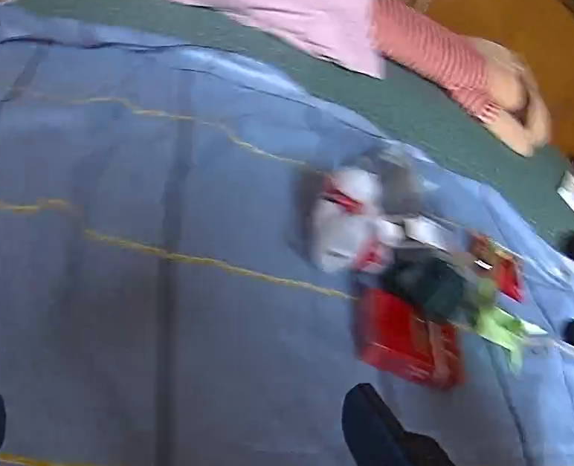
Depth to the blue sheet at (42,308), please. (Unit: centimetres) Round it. About 22 centimetres.
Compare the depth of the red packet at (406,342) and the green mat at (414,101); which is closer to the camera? The red packet.
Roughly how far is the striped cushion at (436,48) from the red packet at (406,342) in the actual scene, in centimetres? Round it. About 92 centimetres.
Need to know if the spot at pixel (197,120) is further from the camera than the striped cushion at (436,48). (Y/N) N.
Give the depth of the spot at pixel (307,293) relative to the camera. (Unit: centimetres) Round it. About 33 centimetres.
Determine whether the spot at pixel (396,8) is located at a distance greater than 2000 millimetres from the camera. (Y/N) N.
